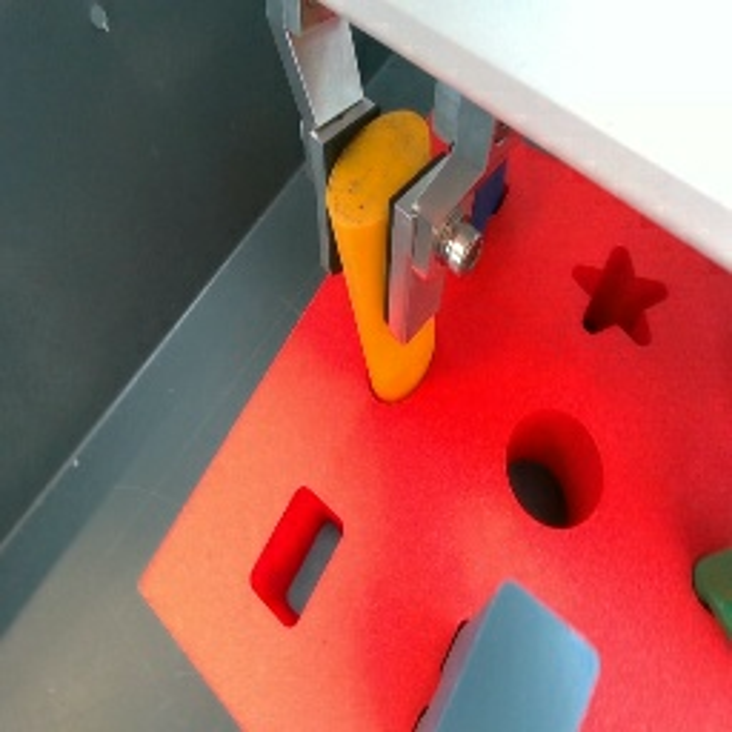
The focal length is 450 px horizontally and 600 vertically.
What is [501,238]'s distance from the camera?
0.677 feet

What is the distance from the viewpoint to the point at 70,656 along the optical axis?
0.218 meters

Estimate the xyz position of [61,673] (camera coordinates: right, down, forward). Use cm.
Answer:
(-14.5, 11.3, 21.6)

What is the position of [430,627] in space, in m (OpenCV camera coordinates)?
(0.025, 0.069, 0.156)

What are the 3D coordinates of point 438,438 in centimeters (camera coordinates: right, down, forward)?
(3.2, 2.2, 17.8)

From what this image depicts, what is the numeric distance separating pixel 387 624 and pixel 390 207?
108 mm

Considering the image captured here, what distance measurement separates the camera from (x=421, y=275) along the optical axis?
0.119 meters

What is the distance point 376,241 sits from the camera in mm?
121

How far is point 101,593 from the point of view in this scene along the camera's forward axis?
0.743 feet

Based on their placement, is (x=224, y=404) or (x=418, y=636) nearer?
(x=418, y=636)

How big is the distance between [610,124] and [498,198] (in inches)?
6.12

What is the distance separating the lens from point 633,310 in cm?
19.9

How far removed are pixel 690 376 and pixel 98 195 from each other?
0.913ft

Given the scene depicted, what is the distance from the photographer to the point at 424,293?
0.132 meters

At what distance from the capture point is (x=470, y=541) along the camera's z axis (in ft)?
0.536

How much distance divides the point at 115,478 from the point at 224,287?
4.12 inches

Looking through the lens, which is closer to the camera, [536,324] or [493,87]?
[493,87]

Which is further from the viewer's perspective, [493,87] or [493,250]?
[493,250]

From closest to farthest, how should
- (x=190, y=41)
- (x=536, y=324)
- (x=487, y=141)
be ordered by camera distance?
1. (x=487, y=141)
2. (x=536, y=324)
3. (x=190, y=41)

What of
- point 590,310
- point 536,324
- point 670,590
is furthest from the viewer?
point 590,310

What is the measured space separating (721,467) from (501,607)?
0.146 meters

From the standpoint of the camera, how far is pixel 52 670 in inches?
8.54

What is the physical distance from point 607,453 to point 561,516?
0.047 metres
